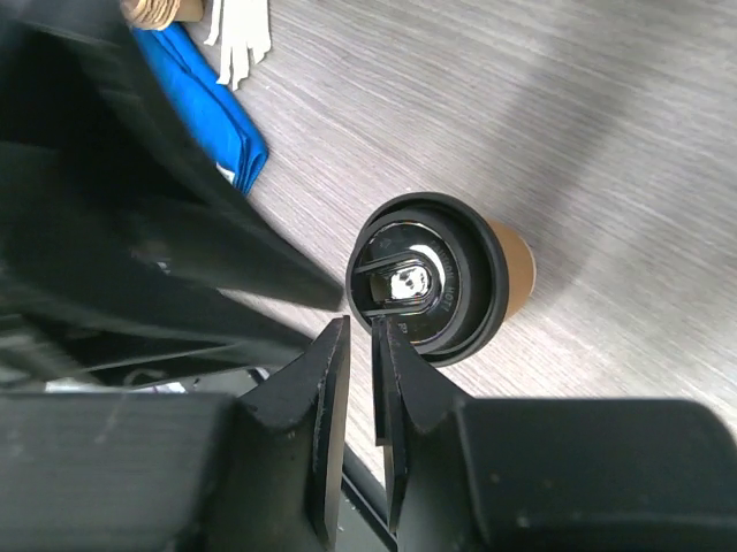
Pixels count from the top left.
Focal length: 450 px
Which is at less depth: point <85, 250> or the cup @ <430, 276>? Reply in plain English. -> Comparing point <85, 250> with the cup @ <430, 276>, the nearer to the camera is point <85, 250>.
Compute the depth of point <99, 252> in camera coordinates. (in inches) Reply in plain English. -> Seen from the camera, point <99, 252> lies at a depth of 3.8in.
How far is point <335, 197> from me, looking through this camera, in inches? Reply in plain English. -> Point <335, 197> appears at a camera distance of 15.0in.
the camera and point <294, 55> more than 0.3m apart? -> Yes
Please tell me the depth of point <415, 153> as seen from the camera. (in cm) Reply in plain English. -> Point <415, 153> sits 33.2cm from the camera.
